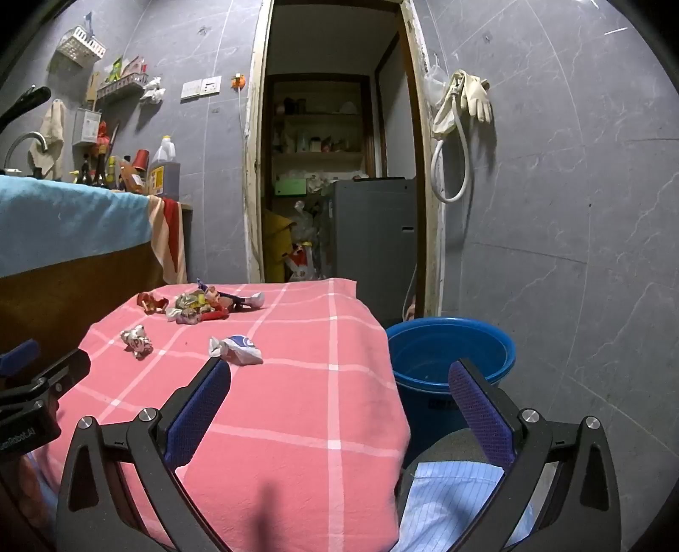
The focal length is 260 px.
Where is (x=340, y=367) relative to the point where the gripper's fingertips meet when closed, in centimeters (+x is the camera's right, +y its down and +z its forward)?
(0.3, 5.3, 13.8)

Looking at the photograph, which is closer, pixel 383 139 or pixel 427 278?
pixel 427 278

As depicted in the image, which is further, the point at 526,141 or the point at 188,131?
the point at 188,131

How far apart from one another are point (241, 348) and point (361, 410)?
0.14 m

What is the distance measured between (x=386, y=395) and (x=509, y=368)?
0.765 feet

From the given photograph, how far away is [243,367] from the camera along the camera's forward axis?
9.92 inches

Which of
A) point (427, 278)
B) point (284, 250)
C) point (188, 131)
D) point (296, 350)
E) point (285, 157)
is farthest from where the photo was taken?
point (285, 157)

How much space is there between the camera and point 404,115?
4.721ft

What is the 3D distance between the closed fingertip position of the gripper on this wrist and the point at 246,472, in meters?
0.11

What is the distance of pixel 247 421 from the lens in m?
0.18

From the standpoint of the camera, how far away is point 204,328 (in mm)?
333

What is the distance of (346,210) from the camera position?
4.160 feet

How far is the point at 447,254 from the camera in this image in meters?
1.00

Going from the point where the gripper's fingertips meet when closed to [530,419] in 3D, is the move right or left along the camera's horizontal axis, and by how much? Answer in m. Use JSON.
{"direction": "right", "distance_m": 0.062}

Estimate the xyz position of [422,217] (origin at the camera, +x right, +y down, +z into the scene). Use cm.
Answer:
(36.5, -28.0, 104.5)

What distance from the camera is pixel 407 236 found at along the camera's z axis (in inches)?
53.80

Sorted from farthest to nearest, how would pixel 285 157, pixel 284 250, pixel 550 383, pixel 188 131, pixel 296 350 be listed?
pixel 285 157, pixel 284 250, pixel 188 131, pixel 550 383, pixel 296 350

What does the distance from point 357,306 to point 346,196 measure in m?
0.96

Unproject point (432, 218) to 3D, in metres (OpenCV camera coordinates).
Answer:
(0.388, -0.265, 0.994)

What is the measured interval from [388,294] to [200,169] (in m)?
1.10

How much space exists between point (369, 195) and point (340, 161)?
39.91 inches

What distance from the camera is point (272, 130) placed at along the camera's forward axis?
6.292ft

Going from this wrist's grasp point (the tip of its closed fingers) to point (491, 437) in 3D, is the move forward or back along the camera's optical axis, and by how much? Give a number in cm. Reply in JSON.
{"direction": "back", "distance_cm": 6.3}

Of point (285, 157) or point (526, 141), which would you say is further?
point (285, 157)

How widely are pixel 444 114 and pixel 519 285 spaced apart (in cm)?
66.1

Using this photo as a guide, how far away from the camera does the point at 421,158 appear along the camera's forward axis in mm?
989

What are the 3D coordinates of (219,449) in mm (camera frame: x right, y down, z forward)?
(-84, 118, 145)
